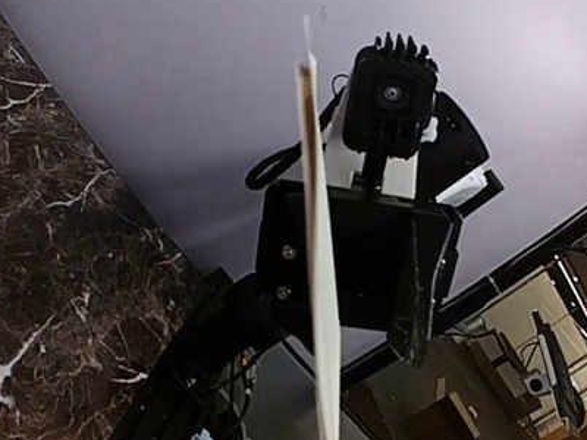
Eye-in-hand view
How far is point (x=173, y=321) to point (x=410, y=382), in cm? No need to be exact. 347 cm
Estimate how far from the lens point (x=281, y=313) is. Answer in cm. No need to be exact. 26 cm
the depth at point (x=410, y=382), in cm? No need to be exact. 373 cm
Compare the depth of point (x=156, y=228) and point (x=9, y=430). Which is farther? Point (x=156, y=228)
